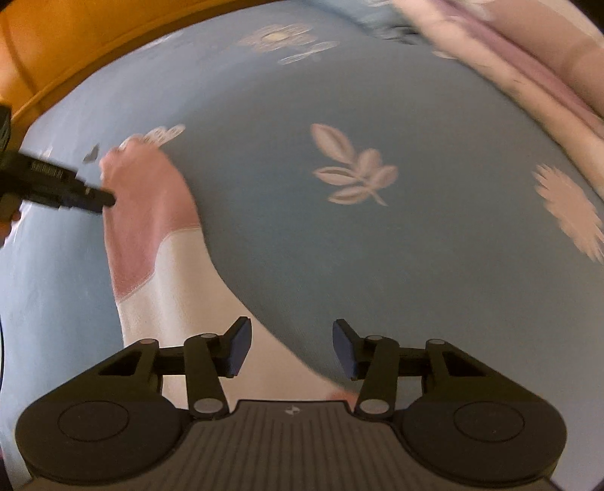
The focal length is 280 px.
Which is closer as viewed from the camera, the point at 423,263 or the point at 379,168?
the point at 423,263

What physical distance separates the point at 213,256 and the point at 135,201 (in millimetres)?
130

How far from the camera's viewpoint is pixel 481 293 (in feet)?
0.655

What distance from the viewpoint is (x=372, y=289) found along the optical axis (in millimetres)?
212

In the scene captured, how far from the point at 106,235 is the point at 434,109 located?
1.403 ft

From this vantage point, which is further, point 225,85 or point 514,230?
point 225,85

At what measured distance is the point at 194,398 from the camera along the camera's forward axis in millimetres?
60

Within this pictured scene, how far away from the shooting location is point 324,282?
0.218m

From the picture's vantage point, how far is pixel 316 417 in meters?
0.055

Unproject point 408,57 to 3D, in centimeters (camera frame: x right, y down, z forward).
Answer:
(19.1, -34.8, 35.9)

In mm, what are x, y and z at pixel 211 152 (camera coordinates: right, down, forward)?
(-97, -123, 290)

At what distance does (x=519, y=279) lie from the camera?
0.653ft

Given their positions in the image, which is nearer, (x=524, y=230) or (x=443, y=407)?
(x=443, y=407)

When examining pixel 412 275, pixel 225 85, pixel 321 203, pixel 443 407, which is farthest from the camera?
pixel 225 85

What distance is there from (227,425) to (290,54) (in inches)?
19.78

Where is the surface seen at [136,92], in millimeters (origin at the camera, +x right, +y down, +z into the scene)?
(-299, -313, 390)

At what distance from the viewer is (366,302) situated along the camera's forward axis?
20.8cm

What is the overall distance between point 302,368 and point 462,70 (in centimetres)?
52.4

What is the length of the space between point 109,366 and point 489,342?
24.7 centimetres

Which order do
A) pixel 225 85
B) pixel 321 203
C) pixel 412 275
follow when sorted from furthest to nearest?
pixel 225 85
pixel 321 203
pixel 412 275

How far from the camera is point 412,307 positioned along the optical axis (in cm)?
20.3

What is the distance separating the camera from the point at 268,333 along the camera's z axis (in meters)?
0.205

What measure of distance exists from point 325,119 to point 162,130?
22.0cm
